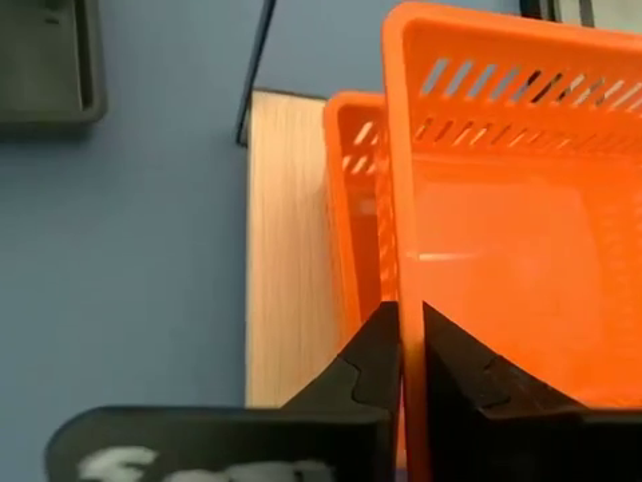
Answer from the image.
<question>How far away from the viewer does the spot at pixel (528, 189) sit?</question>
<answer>7.0 in</answer>
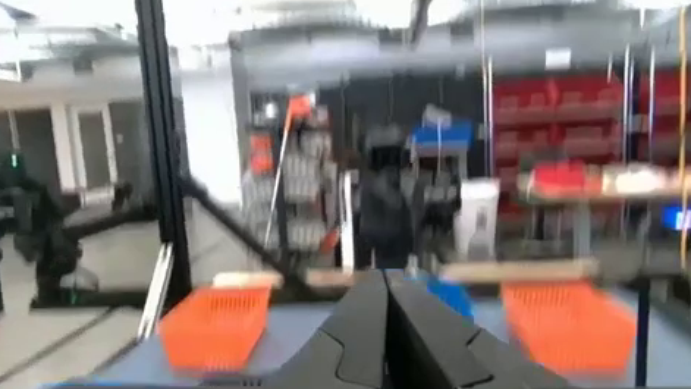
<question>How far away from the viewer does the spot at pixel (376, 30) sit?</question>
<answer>155.7 in</answer>
